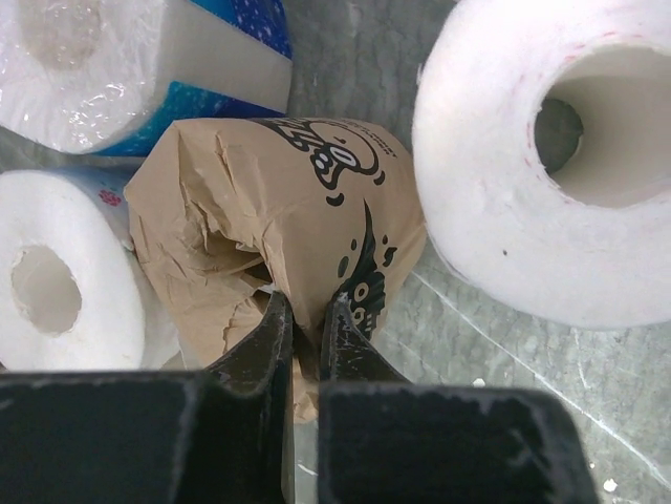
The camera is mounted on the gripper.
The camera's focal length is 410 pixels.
Camera-to-surface at (634, 28) range? -> ~3.9 inches
Could you work out the distance between the surface at (634, 28) and the surface at (594, 135)? -> ~3.7 inches
Tell me the distance from the viewpoint to the surface at (368, 190). -> ~5.9 inches
